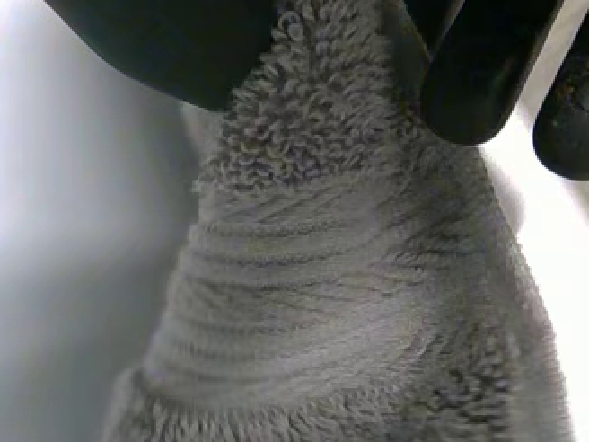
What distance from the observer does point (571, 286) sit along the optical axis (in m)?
0.58

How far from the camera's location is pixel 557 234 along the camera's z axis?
612 mm

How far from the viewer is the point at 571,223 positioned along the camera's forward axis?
0.64 metres

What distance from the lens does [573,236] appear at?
63.1 cm
